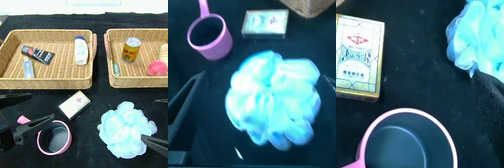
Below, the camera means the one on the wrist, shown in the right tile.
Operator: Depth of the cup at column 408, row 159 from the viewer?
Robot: About 25.1 cm
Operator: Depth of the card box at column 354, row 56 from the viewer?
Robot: About 24.9 cm
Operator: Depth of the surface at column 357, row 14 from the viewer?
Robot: About 29.1 cm
